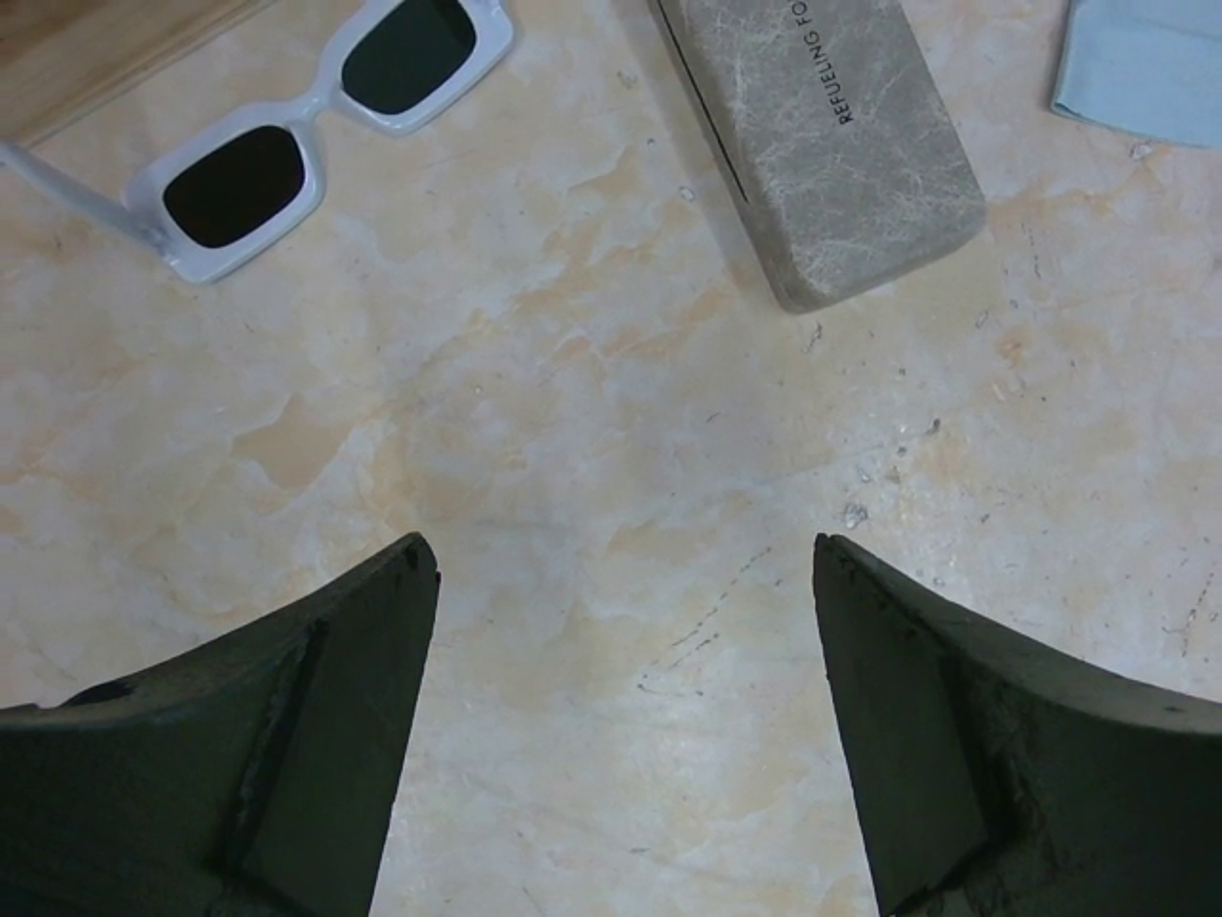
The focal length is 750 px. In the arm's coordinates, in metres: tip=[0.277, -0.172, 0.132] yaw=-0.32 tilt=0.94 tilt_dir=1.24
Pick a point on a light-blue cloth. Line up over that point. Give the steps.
Light-blue cloth: at (1138, 58)
Going straight down, the gripper lands at: (628, 536)
Offset right in the picture ≈ 0.187 m
Offset up in the picture ≈ 0.170 m
Picture right, in the arm's axes = (cos(yaw), sin(yaw)) = (cos(-0.32), sin(-0.32)) = (0.949, -0.315)
Picture up, in the arm's axes = (-sin(yaw), cos(yaw)) = (0.315, 0.949)
Move = offset right · picture right + offset up · picture up = 0.187 · (0.949, -0.315) + 0.170 · (0.315, 0.949) = (0.231, 0.102) m
New position = tip + move = (0.277, -0.172) + (0.231, 0.102) = (0.508, -0.070) m
Distance to move = √(0.231² + 0.102²) = 0.253 m
Lined up before the move (within 0.02 m)? 0.253 ≥ 0.02, so no
